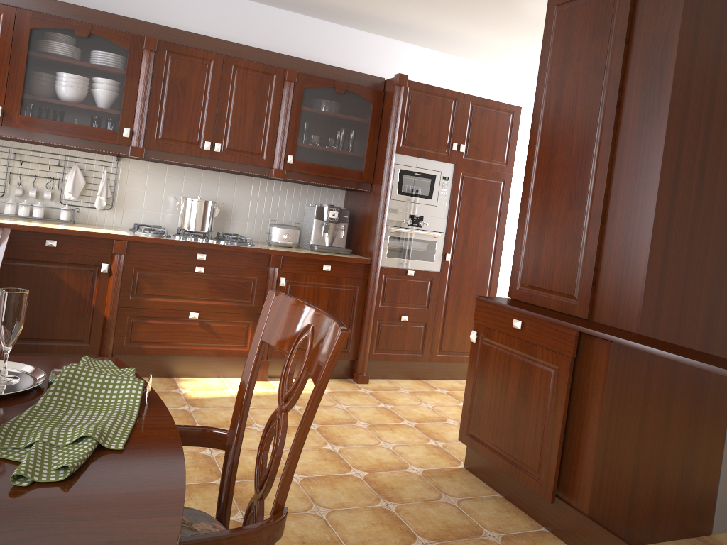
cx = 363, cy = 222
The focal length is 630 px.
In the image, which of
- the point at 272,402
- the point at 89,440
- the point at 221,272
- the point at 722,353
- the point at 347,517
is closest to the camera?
the point at 89,440

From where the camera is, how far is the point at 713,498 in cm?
251

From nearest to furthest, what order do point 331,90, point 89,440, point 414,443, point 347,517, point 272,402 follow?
point 89,440, point 347,517, point 414,443, point 272,402, point 331,90

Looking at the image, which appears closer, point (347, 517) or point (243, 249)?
point (347, 517)

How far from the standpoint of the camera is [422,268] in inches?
170

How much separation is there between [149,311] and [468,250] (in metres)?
2.18

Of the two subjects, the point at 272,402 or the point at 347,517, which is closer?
the point at 347,517

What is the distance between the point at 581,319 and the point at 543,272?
1.03ft

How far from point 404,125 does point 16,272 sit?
8.05 ft

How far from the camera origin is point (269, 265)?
151 inches

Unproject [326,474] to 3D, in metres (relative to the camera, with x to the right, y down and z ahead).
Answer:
(-0.15, 1.05, 2.62)

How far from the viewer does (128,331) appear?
355 cm

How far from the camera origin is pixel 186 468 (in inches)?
98.4

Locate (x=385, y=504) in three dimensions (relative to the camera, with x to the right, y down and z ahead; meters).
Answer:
(0.09, 1.09, 2.41)

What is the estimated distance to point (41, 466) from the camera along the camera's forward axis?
716 mm

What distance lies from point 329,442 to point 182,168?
2.11 m

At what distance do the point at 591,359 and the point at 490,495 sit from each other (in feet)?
2.56

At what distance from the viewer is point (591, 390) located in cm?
228

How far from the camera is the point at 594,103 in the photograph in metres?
2.57

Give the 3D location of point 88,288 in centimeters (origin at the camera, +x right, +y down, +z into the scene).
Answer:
(-151, 36, 344)

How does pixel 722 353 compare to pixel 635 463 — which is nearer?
pixel 635 463

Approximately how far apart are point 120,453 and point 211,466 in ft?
6.27

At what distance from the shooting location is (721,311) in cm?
246
